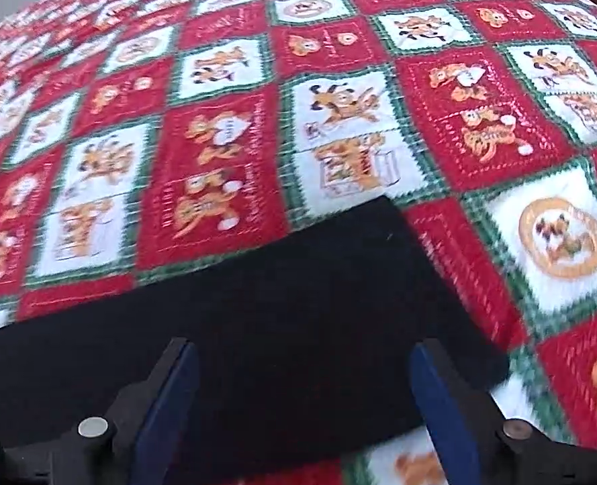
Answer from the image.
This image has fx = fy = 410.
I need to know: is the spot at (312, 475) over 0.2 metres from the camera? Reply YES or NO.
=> NO.
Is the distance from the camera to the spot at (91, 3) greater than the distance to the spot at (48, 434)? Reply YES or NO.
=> YES.
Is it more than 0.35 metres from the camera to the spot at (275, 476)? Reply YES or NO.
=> NO.
